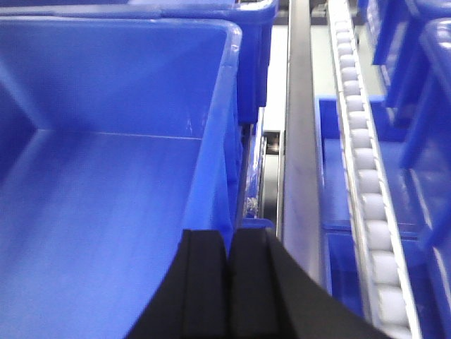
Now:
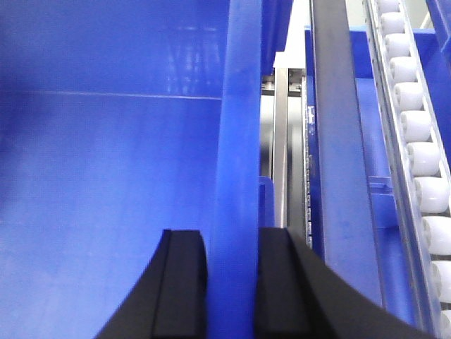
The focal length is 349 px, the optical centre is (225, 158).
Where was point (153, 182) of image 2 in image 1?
[165, 194]
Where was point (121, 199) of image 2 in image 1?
[141, 205]
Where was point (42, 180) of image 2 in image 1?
[85, 193]
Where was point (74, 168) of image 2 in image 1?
[108, 185]
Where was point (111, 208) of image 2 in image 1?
[134, 212]
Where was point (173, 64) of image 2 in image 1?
[182, 112]
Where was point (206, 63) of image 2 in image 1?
[205, 111]
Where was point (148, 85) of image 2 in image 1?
[164, 128]
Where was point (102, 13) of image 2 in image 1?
[137, 79]
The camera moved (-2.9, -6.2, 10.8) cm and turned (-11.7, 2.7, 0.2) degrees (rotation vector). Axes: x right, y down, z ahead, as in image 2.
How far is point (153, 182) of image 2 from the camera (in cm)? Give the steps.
Match in image 1: (165, 194)
Lens distortion: small
Corrected for the turn = (165, 194) rotated by (11.7, -2.7, -0.2) degrees = (148, 123)
Shift in y = 123 − 182 = -59 px
Pixels from centre = 123 − 158 = -35 px
Depth = (focal length × move down − pixels from centre × move ahead) ÷ shift = (349 × (-6.2) − (-35) × 10.8) ÷ (-59) = (-2163.8 − (-378)) ÷ (-59) = -1785.8 ÷ (-59) = 30.3 cm
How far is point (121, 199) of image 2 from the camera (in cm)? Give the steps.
Match in image 1: (141, 205)
Lens distortion: small
Corrected for the turn = (141, 205) rotated by (11.7, -2.7, -0.2) degrees = (124, 134)
Shift in y = 134 − 199 = -65 px
Pixels from centre = 134 − 158 = -24 px
Depth = (focal length × move down − pixels from centre × move ahead) ÷ shift = (349 × (-6.2) − (-24) × 10.8) ÷ (-65) = (-2163.8 − (-259.2)) ÷ (-65) = -1904.6 ÷ (-65) = 29.3 cm
